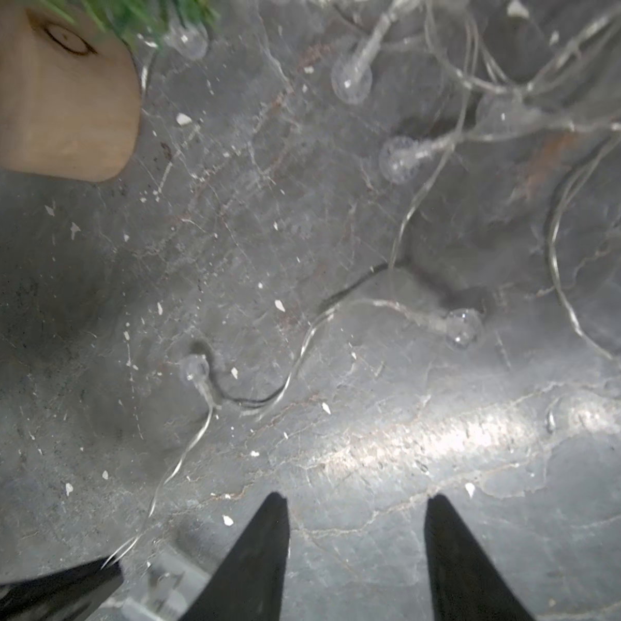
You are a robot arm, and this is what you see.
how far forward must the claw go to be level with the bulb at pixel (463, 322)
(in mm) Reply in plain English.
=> Around 73 mm forward.
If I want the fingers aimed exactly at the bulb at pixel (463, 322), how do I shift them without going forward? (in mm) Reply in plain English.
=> Approximately 44 mm right and 15 mm up.
